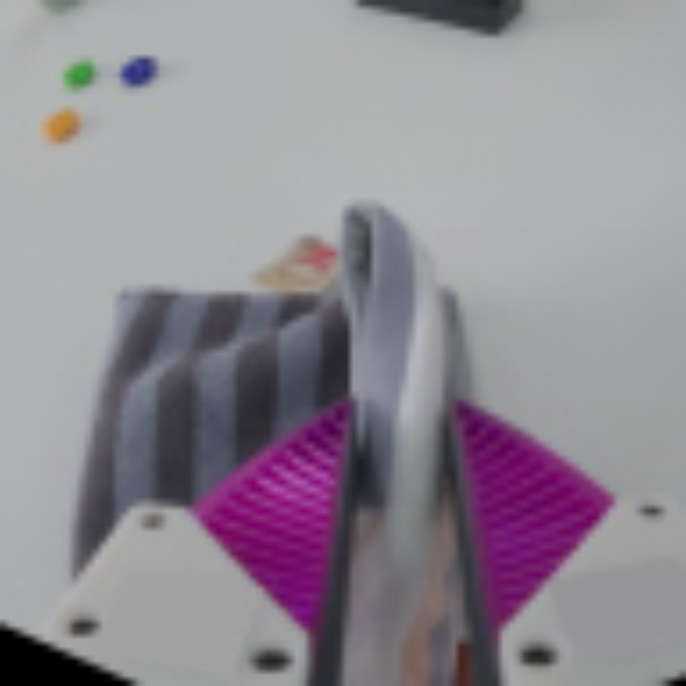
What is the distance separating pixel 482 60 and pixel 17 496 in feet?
1.241

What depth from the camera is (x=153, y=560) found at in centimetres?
9.9

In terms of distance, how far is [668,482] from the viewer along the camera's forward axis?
0.214 metres

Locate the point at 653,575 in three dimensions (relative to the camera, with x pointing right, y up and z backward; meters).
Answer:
(0.047, -0.040, -0.086)

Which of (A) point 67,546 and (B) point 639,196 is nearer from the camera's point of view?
(A) point 67,546

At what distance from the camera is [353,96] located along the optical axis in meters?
0.375

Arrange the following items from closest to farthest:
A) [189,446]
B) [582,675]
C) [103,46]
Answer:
[582,675] < [189,446] < [103,46]

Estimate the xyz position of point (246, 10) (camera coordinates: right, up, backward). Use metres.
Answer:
(-0.087, 0.274, -0.471)

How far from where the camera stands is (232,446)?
0.230 meters

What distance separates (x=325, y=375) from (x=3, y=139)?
1.219 feet

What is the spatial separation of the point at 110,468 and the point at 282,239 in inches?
5.99

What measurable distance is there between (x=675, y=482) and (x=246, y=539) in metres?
0.175

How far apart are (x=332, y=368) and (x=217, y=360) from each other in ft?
0.142

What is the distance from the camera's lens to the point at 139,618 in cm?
8.5

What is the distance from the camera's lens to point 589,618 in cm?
8.1

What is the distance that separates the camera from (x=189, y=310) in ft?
0.875

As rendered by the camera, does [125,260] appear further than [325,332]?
Yes

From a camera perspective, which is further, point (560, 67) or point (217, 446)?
point (560, 67)

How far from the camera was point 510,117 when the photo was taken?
0.337m

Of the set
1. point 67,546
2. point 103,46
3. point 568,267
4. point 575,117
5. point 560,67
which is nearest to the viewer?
point 67,546

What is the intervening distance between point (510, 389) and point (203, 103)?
0.289 meters

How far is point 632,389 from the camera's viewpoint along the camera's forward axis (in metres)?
0.238

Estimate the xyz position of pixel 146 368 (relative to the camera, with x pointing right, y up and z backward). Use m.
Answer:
(-0.080, -0.013, -0.249)
